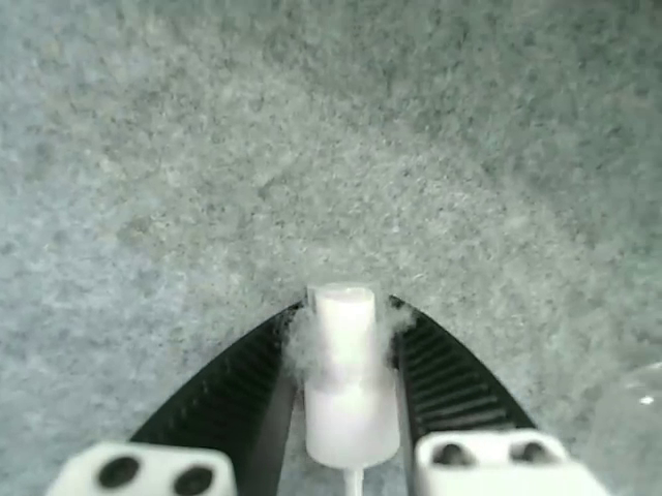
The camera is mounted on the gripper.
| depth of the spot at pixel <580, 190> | 13 centimeters |
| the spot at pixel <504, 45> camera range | 13 centimeters |
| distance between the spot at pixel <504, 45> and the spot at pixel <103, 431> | 14 centimeters |
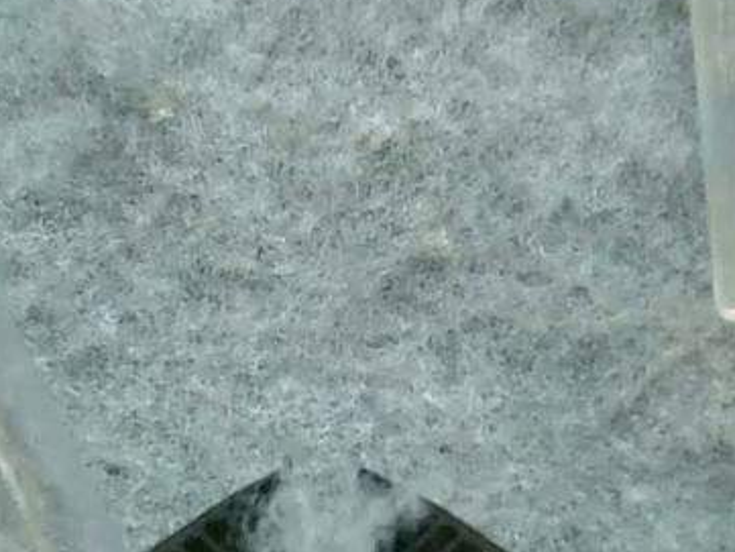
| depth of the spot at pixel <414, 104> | 14 centimeters |
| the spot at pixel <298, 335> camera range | 14 centimeters |
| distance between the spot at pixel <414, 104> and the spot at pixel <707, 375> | 6 centimeters |
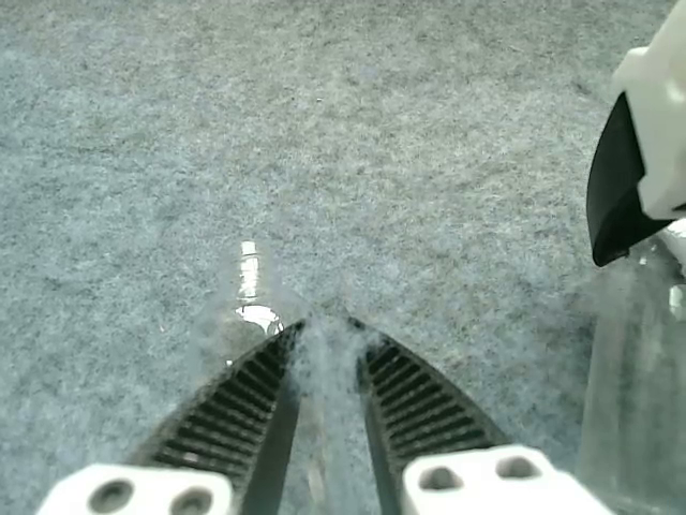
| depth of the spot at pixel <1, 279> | 19 centimeters |
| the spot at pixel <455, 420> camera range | 9 centimeters |
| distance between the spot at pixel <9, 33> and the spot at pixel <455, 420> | 29 centimeters |
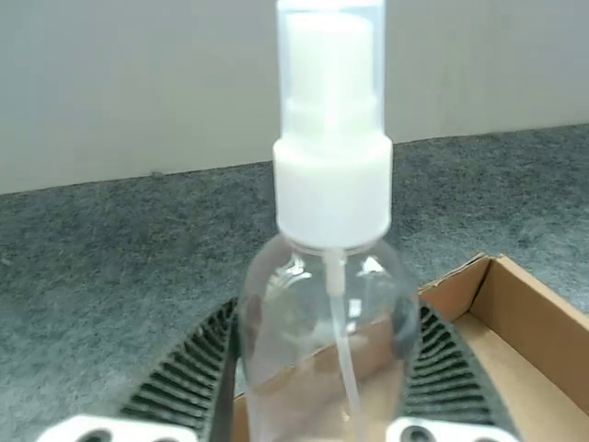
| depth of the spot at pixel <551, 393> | 19 centimeters |
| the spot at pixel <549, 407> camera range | 18 centimeters |
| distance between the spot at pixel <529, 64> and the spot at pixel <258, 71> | 20 centimeters |
